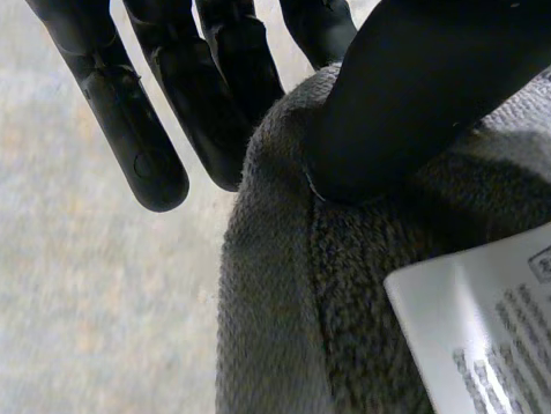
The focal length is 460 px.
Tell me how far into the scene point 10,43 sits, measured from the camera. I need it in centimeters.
I'd say 59.2 centimeters.

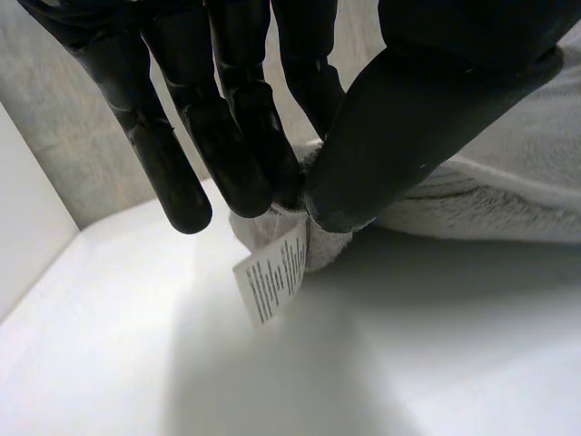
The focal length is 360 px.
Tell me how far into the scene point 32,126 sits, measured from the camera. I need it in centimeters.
I'd say 54.7 centimeters.

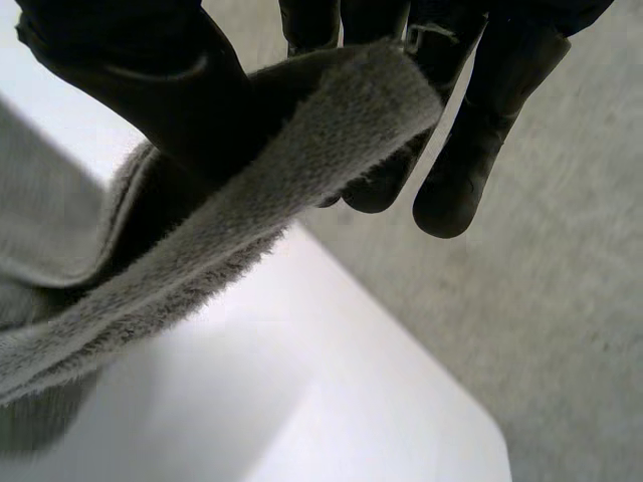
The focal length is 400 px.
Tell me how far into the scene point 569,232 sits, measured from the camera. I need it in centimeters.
I'd say 59.3 centimeters.

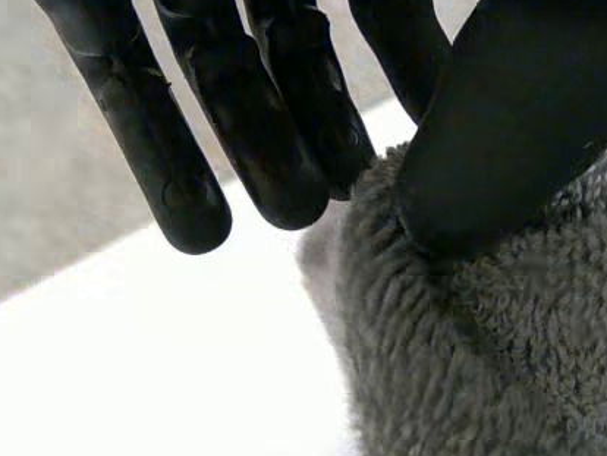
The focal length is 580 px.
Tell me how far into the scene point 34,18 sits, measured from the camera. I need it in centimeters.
I'd say 64.8 centimeters.

